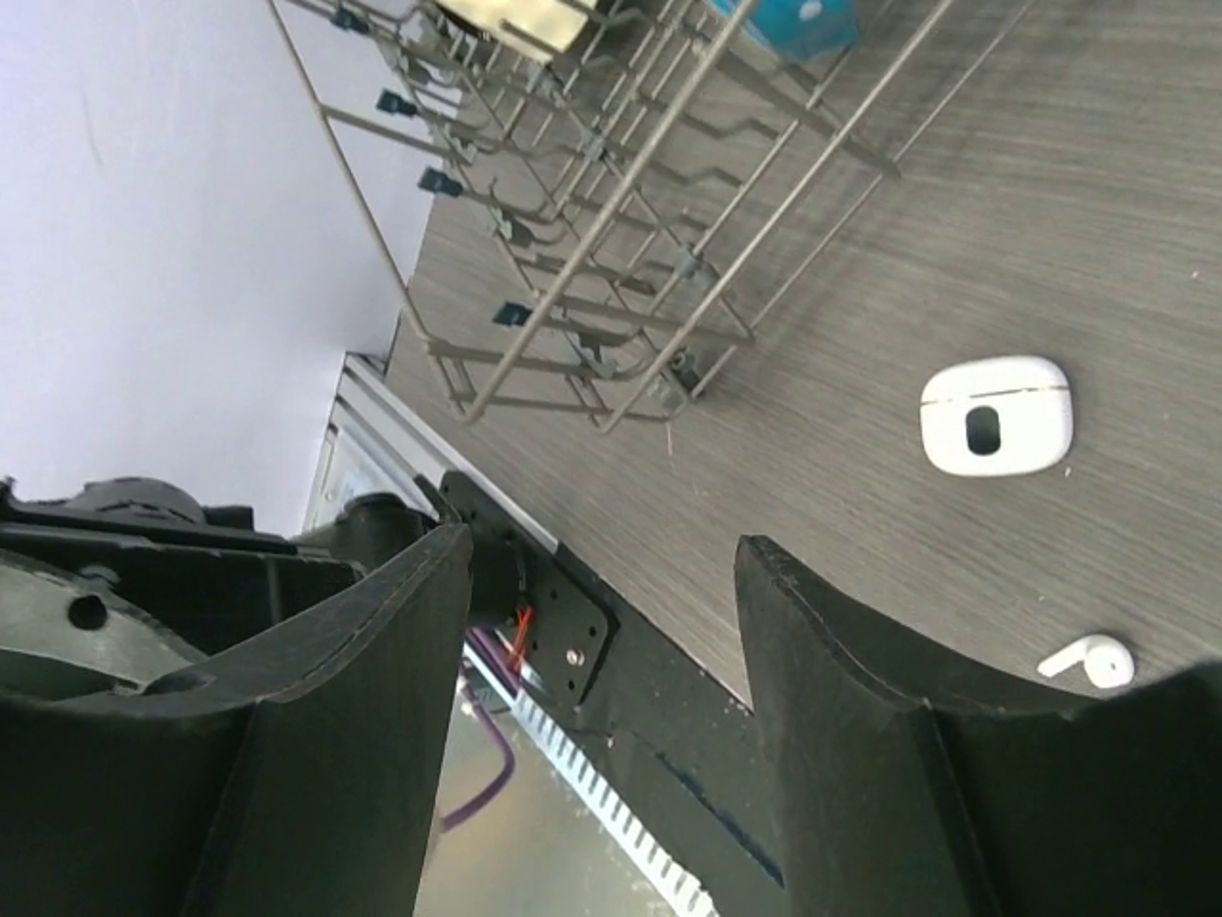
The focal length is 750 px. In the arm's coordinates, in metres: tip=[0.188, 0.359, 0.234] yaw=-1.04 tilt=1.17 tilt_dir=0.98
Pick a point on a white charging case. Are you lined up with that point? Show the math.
White charging case: pixel (995, 415)
Going straight down, the gripper lands at: (993, 542)
Offset right in the image ≈ 0.011 m
Offset up in the image ≈ 0.047 m
Image right, in the arm's axes = (cos(yaw), sin(yaw)) = (cos(-1.04), sin(-1.04)) = (0.506, -0.862)
Image up, in the arm's axes = (-sin(yaw), cos(yaw)) = (0.862, 0.506)
Move = offset right × image right + offset up × image up = 0.011 × (0.506, -0.862) + 0.047 × (0.862, 0.506) = (0.046, 0.014) m
New position = tip + move = (0.188, 0.359) + (0.046, 0.014) = (0.234, 0.373) m
Length of the move = √(0.046² + 0.014²) = 0.048 m
Lined up (within 0.02 m)? 0.048 ≥ 0.02, so no
